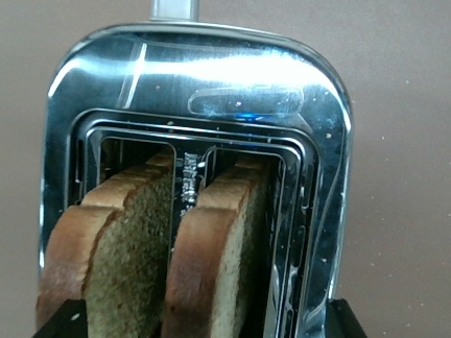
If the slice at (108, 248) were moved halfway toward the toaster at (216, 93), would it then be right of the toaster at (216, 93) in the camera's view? no
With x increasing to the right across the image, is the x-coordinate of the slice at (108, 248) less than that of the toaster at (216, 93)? yes
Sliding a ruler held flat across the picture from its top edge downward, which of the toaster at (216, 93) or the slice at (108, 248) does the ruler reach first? the toaster
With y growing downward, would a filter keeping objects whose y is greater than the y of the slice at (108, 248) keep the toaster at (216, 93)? no
